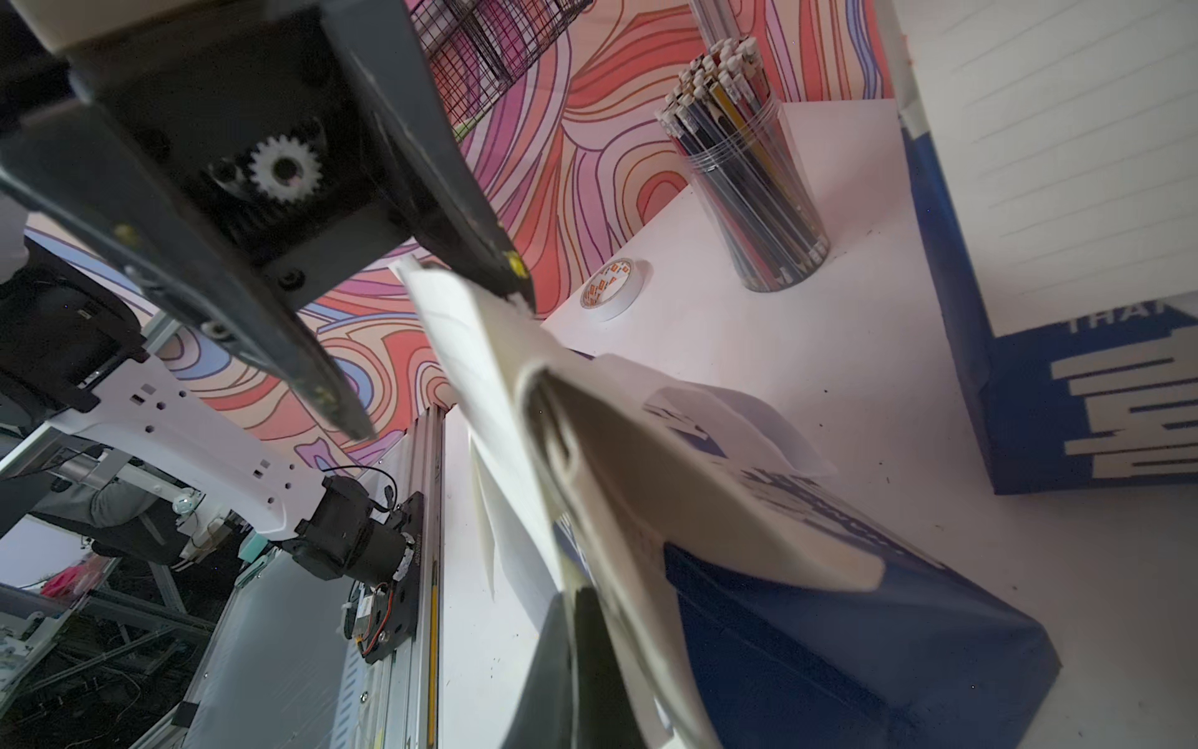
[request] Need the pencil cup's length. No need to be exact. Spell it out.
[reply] fifteen centimetres
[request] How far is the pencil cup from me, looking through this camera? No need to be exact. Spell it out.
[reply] thirty-five centimetres
